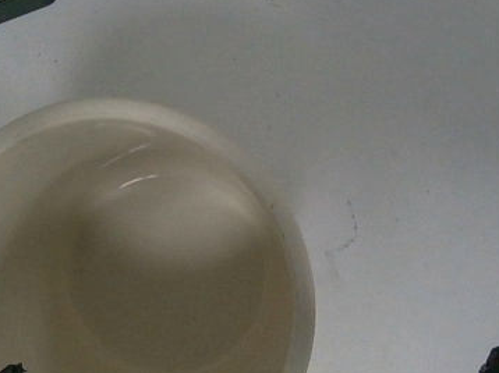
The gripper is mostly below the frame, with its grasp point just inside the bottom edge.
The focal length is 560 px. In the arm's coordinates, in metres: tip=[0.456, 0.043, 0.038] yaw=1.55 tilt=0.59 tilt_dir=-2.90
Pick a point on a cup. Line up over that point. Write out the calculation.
Cup: pixel (108, 247)
Spot straight below the gripper: (252, 317)
Gap right in the image ≈ -0.055 m
Gap up in the image ≈ 0.026 m
Image right, in the arm's axes = (cos(yaw), sin(yaw)) = (cos(1.55), sin(1.55)) = (0.021, 1.000)
Image up, in the arm's axes = (-sin(yaw), cos(yaw)) = (-1.000, 0.021)
Move = gap right × image right + gap up × image up = -0.055 × (0.021, 1.000) + 0.026 × (-1.000, 0.021) = (-0.027, -0.054) m
Target = tip + move = (0.456, 0.043) + (-0.027, -0.054) = (0.429, -0.011) m
Length of the move = √((-0.027)² + (-0.054)²) = 0.060 m
Lined up before the move (within 0.02 m)? 0.060 ≥ 0.02, so no
